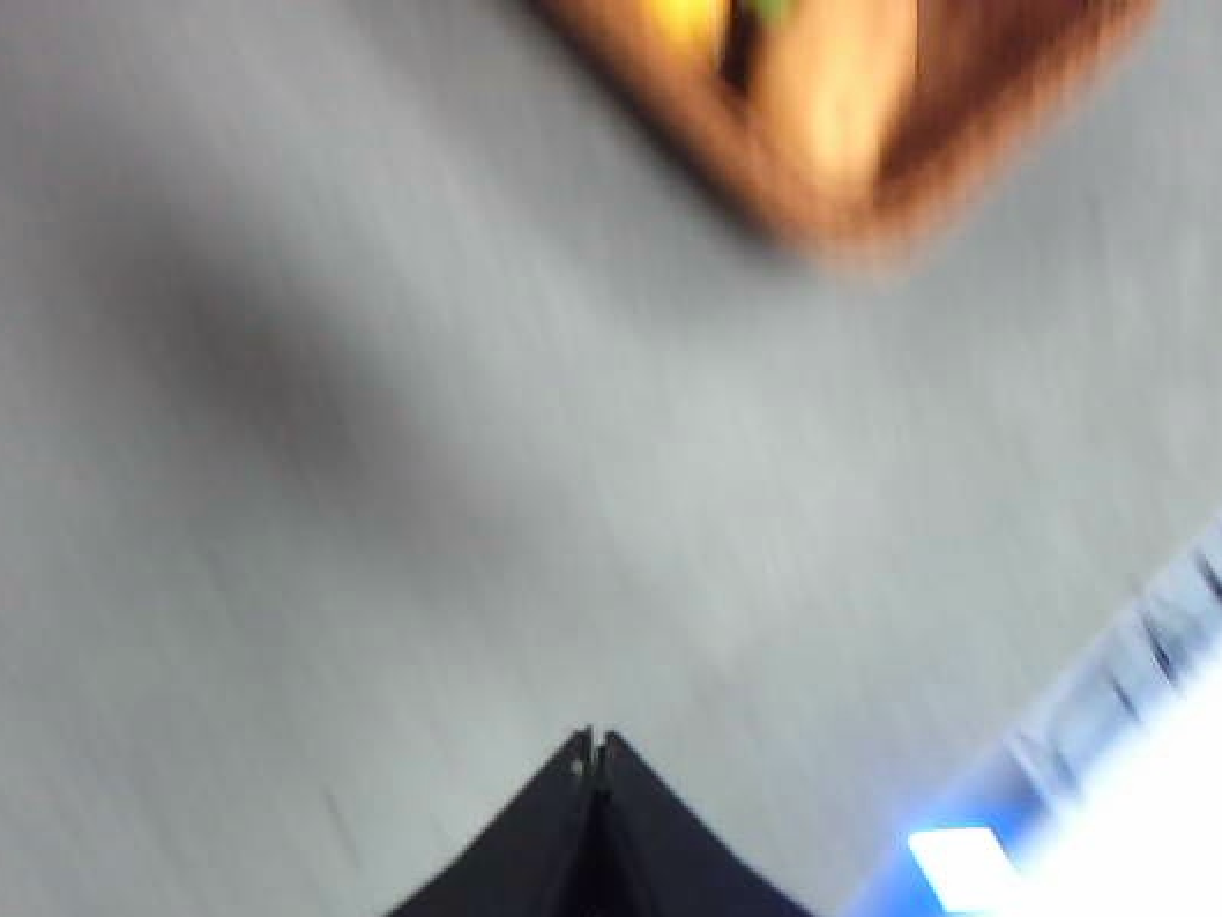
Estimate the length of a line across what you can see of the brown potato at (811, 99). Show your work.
Real size ≈ 6.2 cm
Edges: (751, 99), (908, 99)
Size in pixels = 908 - 751 = 157 px
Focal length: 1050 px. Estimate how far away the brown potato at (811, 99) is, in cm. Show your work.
Distance = focal length × real size / size in pixels = 1050 × 6.2 / 157 = 41.5 cm
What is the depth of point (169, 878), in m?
0.370
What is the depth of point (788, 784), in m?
0.396
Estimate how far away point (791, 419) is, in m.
0.431
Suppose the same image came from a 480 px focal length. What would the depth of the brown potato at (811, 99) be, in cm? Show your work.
Distance = focal length × real size / size in pixels = 480 × 6.2 / 157 = 19.0 cm
